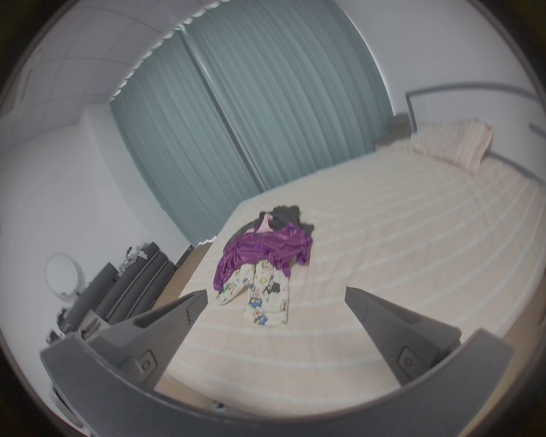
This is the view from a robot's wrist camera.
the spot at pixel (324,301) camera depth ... 33.5 cm.
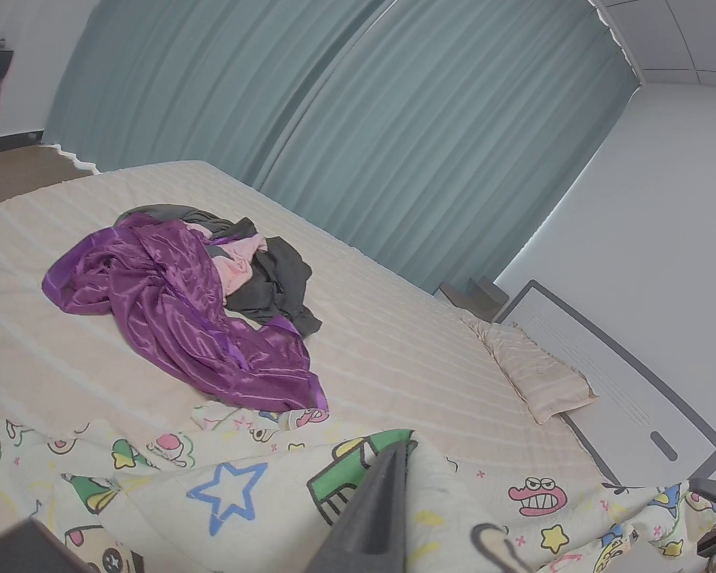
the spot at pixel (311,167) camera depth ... 145.9 cm.
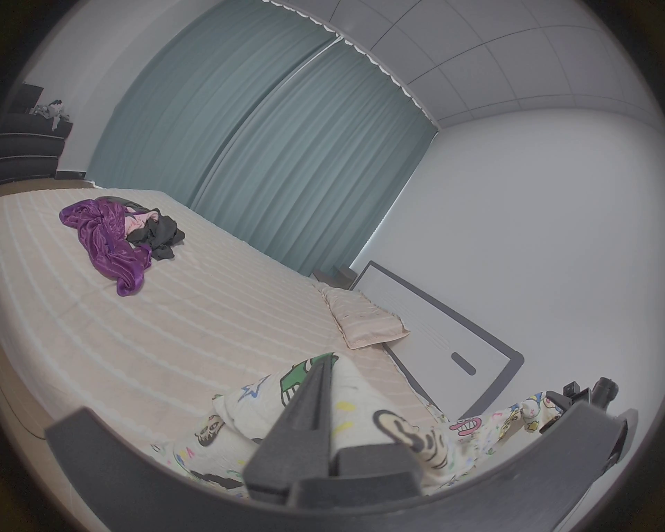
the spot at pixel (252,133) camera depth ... 131.7 cm.
